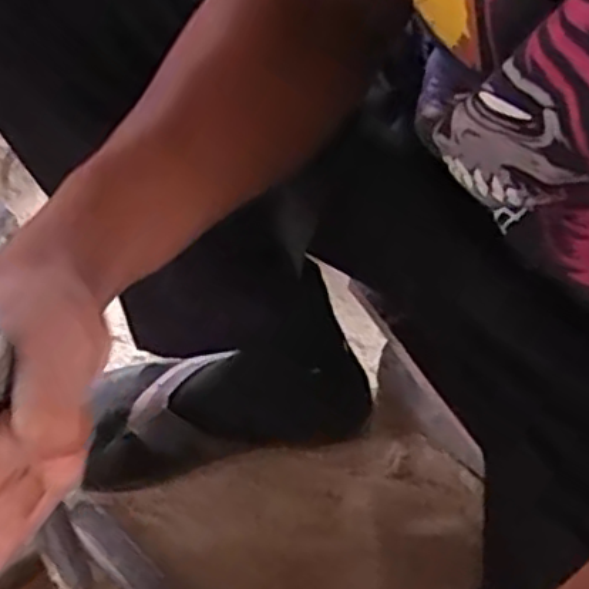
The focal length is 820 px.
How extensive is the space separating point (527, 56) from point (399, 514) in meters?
0.481

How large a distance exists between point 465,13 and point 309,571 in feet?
1.490

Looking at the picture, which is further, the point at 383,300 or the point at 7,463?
the point at 383,300

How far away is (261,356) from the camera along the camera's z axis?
1.966 ft

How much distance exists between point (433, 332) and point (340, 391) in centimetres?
8.4

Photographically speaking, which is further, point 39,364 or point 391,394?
point 391,394

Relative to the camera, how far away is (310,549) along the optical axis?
635mm

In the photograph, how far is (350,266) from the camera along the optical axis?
0.671 meters

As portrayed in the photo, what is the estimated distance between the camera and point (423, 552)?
0.643 meters

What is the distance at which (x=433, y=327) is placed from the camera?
2.058 feet

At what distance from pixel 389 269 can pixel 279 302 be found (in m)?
0.110

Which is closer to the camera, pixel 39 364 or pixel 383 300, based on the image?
pixel 39 364

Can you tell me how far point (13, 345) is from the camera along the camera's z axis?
0.257 metres

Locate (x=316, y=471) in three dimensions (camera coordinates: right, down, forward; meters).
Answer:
(0.018, 0.150, 0.680)

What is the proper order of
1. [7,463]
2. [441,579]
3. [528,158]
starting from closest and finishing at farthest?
[7,463] < [528,158] < [441,579]

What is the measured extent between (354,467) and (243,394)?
143mm

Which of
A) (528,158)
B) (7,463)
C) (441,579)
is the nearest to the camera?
(7,463)

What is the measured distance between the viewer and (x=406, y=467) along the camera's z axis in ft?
2.243

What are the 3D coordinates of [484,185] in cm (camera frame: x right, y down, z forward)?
(7.6, -4.2, 34.1)

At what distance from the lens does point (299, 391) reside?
613 millimetres

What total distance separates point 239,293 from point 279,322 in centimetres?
3.9

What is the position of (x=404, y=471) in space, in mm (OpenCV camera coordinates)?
(92, 150, 682)

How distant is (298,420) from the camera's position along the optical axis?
619 mm
